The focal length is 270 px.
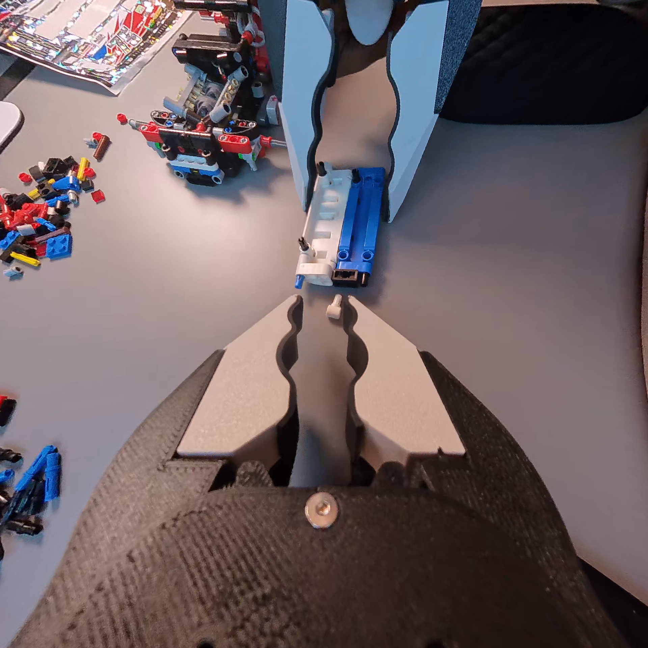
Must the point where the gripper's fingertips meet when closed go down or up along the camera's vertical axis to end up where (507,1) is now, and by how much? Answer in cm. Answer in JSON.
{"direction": "up", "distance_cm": 30.7}

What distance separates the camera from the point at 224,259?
19.6 cm

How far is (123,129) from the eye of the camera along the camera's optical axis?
248 mm

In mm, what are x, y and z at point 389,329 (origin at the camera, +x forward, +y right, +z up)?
(106, 26, -2)

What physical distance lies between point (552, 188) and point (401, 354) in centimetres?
20.6

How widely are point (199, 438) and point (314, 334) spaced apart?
11.2cm

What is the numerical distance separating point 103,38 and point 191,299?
320mm

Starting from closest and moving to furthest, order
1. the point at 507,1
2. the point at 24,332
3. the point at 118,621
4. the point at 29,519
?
1. the point at 118,621
2. the point at 29,519
3. the point at 24,332
4. the point at 507,1

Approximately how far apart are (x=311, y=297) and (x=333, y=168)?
114mm

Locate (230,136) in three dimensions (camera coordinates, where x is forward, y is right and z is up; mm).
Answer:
(197, -68, 136)

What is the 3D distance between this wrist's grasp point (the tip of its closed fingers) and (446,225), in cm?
11.1

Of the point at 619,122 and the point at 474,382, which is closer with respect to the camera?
the point at 474,382

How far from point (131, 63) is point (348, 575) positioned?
0.425 meters

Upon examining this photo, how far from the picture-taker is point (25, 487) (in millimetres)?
149

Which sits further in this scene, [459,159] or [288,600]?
[459,159]

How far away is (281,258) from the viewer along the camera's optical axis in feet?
0.634

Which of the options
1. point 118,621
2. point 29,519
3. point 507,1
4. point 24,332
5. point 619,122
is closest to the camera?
point 118,621

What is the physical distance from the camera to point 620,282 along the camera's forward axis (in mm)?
172

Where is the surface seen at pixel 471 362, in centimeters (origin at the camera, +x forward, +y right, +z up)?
(16.1, 8.8, -2.3)

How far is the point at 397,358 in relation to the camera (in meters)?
0.092

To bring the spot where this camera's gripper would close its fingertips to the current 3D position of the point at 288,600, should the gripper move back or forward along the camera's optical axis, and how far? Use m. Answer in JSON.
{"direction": "back", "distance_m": 0.112}

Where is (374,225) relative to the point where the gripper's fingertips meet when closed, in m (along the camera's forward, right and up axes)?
(0.031, 0.034, 0.052)

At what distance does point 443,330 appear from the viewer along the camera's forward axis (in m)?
0.169

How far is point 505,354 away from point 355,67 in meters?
0.210

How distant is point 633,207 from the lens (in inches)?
7.44

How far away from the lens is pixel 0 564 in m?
0.141

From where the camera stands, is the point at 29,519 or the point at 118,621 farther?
the point at 29,519
